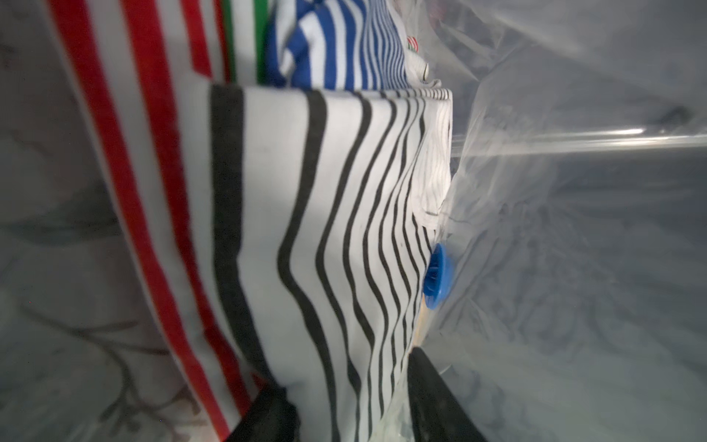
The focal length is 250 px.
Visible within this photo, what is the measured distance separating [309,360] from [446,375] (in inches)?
13.39

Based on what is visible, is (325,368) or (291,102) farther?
(325,368)

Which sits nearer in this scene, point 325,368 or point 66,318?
point 66,318

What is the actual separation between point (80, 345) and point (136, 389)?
0.85 inches

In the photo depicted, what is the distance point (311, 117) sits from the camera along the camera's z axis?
0.201ft

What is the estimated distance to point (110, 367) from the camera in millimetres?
68

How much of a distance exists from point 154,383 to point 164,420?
1.4 cm

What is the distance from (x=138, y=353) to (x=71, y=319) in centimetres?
2.0

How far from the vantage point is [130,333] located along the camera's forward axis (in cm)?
7.1

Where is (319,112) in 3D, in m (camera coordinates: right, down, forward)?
(-0.008, -0.026, 0.062)

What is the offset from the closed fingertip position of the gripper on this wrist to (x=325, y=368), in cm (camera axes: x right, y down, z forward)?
(-1.0, -0.3, -1.0)

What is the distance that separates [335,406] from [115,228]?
8.7 centimetres

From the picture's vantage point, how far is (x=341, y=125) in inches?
2.74

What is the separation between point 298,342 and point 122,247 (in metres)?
0.056

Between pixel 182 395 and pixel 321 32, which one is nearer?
pixel 321 32

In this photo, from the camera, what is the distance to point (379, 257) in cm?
13.0

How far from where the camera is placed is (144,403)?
7.6 cm

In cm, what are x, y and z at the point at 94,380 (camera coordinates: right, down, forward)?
(-6.8, 3.9, 6.5)

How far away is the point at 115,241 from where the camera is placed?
0.067 m

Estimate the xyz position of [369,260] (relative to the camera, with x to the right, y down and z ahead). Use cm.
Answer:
(0.8, 1.8, 12.2)

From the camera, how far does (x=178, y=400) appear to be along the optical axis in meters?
0.085

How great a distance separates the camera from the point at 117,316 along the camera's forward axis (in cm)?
6.8

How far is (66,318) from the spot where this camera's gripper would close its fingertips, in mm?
83
